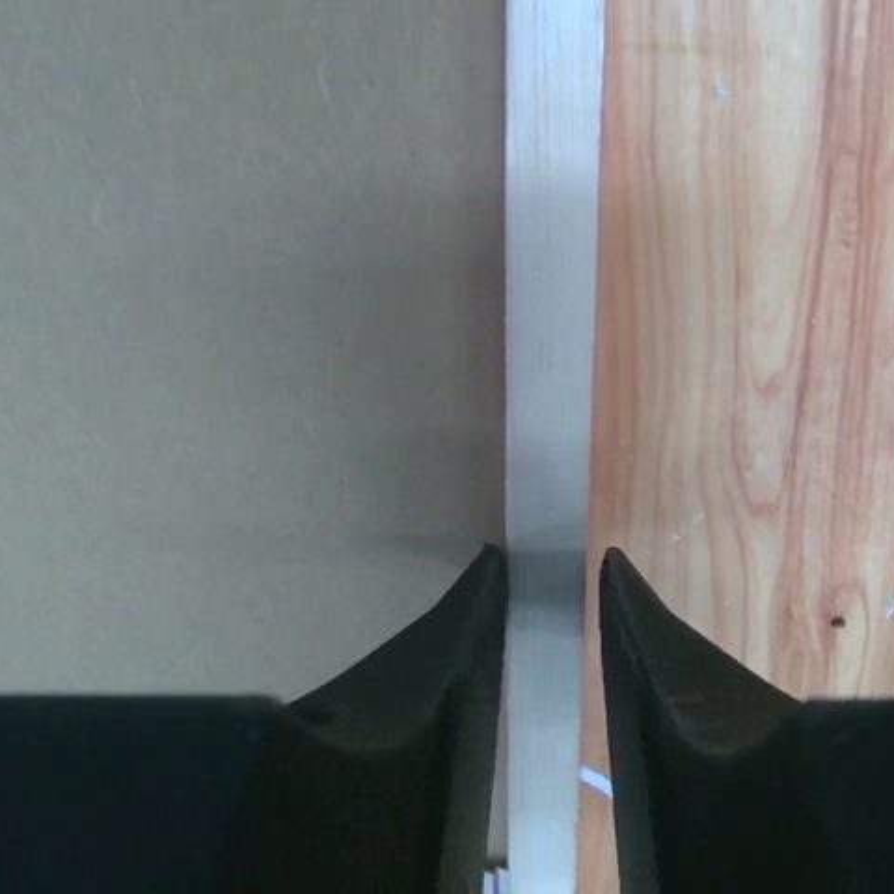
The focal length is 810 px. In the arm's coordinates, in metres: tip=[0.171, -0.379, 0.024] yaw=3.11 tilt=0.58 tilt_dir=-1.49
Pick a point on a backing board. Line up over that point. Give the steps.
Backing board: pixel (127, 317)
Going straight down, the gripper lands at: (556, 546)
Error right in the picture ≈ -0.077 m
Error up in the picture ≈ 0.042 m
Picture right, in the arm's axes = (cos(yaw), sin(yaw)) = (cos(3.11), sin(3.11)) = (-1.000, 0.032)
Picture up, in the arm's axes = (-sin(yaw), cos(yaw)) = (-0.032, -1.000)
Move = error right × picture right + error up × picture up = -0.077 × (-1.000, 0.032) + 0.042 × (-0.032, -1.000) = (0.076, -0.044) m
Target = tip + move = (0.171, -0.379) + (0.076, -0.044) = (0.247, -0.423) m
Length of the move = √(0.076² + (-0.044)²) = 0.088 m
Lined up to begin with (within 0.02 m)? 0.088 ≥ 0.02, so no
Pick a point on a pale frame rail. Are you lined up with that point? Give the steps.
Pale frame rail: pixel (552, 280)
Going straight down, the gripper lands at: (556, 546)
Error right in the picture ≈ -0.002 m
Error up in the picture ≈ 0.049 m
Picture right, in the arm's axes = (cos(yaw), sin(yaw)) = (cos(3.11), sin(3.11)) = (-1.000, 0.032)
Picture up, in the arm's axes = (-sin(yaw), cos(yaw)) = (-0.032, -1.000)
Move = error right × picture right + error up × picture up = -0.002 × (-1.000, 0.032) + 0.049 × (-0.032, -1.000) = (0.000, -0.049) m
Target = tip + move = (0.171, -0.379) + (0.000, -0.049) = (0.171, -0.428) m
Length of the move = √(0.000² + (-0.049)²) = 0.049 m
Lined up (within 0.02 m)? 0.049 ≥ 0.02, so no
